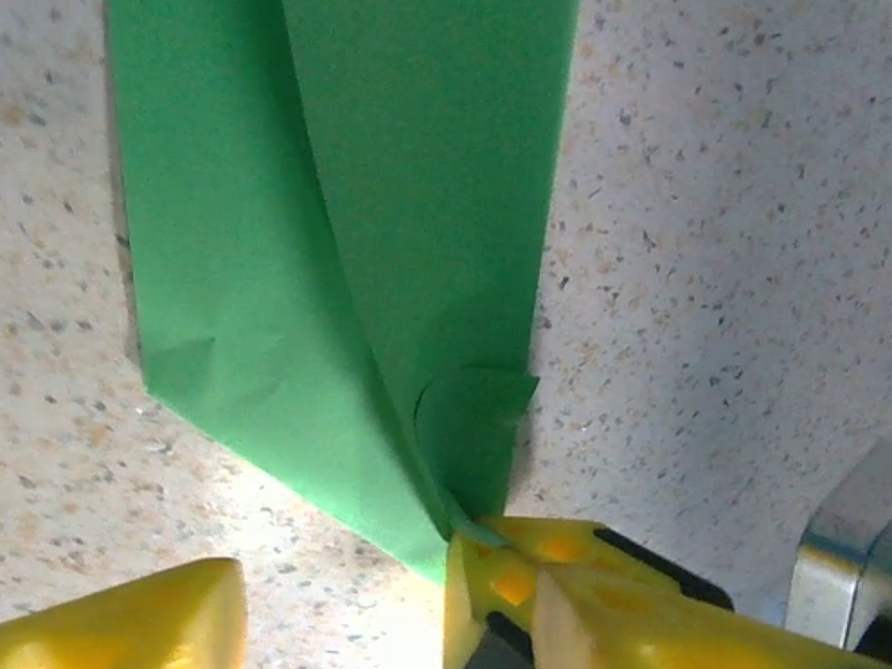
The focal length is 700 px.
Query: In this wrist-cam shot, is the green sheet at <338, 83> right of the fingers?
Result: No
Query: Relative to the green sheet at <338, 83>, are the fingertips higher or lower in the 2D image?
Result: Lower
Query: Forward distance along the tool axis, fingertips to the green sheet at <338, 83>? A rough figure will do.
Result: 8 centimeters
